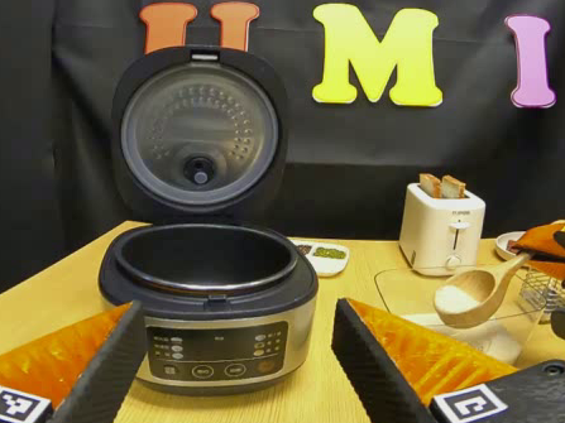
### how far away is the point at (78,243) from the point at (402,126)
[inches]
38.6

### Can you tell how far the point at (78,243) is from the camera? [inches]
42.6

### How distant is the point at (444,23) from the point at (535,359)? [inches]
37.5

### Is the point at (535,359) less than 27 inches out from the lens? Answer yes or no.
yes

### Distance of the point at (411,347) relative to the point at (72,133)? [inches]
43.2

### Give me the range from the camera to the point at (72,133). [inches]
38.8

